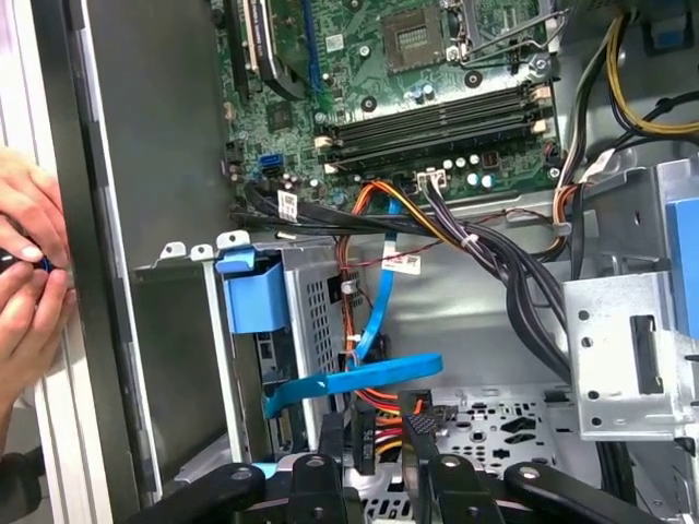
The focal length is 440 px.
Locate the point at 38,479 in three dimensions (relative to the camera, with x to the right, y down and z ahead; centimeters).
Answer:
(-41.4, 28.6, 57.6)

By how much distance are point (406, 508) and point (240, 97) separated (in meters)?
0.309

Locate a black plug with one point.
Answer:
[363,438]

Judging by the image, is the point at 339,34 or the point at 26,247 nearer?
the point at 339,34

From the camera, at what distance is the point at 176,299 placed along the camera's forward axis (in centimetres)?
26.6

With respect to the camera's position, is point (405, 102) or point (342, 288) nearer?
point (342, 288)

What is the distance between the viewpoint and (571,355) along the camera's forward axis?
160 mm

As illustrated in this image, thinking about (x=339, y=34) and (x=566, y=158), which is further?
(x=339, y=34)

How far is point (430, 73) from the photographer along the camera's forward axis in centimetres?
30.5

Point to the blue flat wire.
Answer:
(360, 378)

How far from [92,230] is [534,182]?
26.5 cm

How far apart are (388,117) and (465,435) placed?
220 millimetres

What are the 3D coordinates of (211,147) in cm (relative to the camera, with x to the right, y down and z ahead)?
(-10.3, -9.1, 32.9)

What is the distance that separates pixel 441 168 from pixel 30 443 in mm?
613

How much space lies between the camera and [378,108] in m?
0.318

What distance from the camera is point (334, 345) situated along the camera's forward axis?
0.254m

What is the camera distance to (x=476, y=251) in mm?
247

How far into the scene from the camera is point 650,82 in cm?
27.5

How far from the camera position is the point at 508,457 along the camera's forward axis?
0.235m
